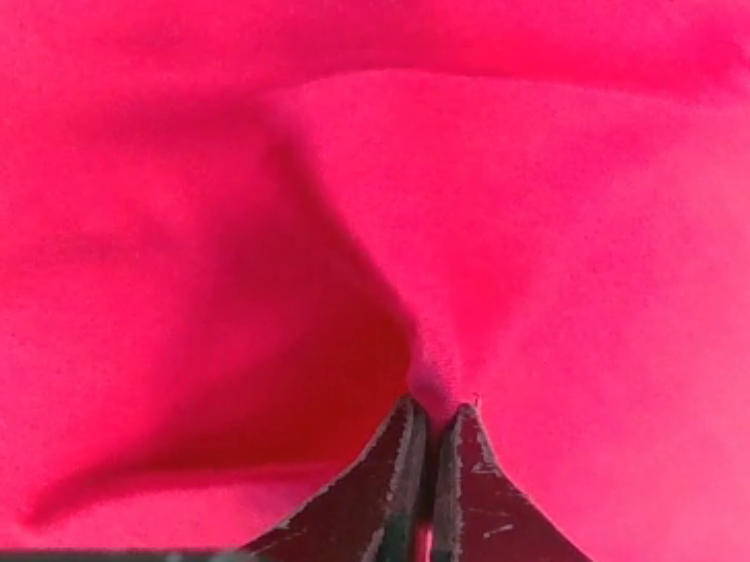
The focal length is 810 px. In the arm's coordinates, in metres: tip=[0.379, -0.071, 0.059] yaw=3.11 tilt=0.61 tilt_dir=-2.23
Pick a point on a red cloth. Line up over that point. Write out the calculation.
Red cloth: at (709, 145)
Where the gripper would land: (380, 331)
Offset right in the picture ≈ 0.077 m
Offset up in the picture ≈ 0.039 m
Picture right, in the arm's axes = (cos(yaw), sin(yaw)) = (cos(3.11), sin(3.11)) = (-1.000, 0.032)
Picture up, in the arm's axes = (-sin(yaw), cos(yaw)) = (-0.032, -1.000)
Move = offset right * picture right + offset up * picture up = 0.077 * (-1.000, 0.032) + 0.039 * (-0.032, -1.000) = (-0.078, -0.037) m
New position = tip + move = (0.379, -0.071) + (-0.078, -0.037) = (0.301, -0.108) m
Distance to move = sqrt((-0.078)^2 + (-0.037)^2) = 0.086 m
Already lined up (within 0.02 m)? 0.086 >= 0.02, so no
